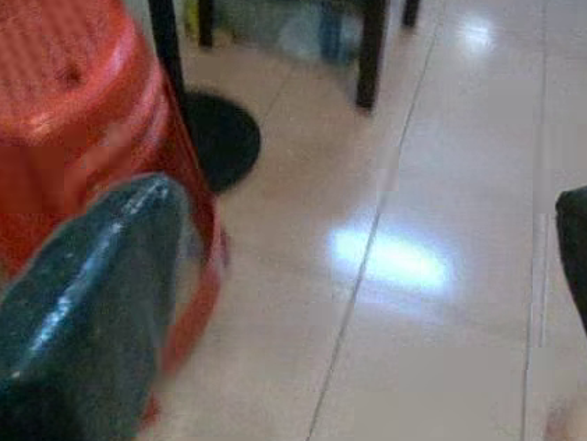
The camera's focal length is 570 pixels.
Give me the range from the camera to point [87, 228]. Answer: 3.1 inches
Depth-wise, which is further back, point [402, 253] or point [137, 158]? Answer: point [402, 253]
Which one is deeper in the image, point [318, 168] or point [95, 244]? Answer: point [318, 168]
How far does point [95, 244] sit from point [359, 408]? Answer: 29.7 inches
